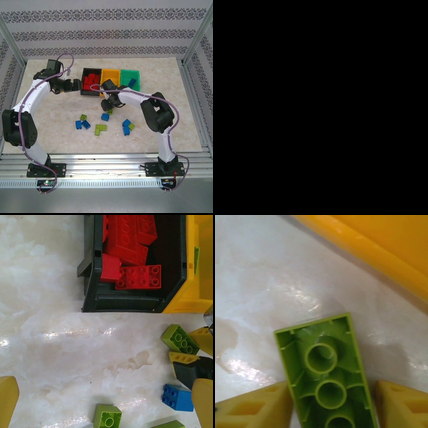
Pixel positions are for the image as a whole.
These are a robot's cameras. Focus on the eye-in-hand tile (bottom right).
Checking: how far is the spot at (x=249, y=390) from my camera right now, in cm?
10.2 cm.

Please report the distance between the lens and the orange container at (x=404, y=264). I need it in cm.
5.2 cm.

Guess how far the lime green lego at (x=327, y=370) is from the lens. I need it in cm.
7.2 cm.

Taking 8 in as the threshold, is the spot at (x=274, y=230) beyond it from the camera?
Nope.

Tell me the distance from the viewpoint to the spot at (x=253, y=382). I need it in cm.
10.1 cm.

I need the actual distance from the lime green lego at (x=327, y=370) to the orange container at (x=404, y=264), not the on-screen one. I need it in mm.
49 mm.

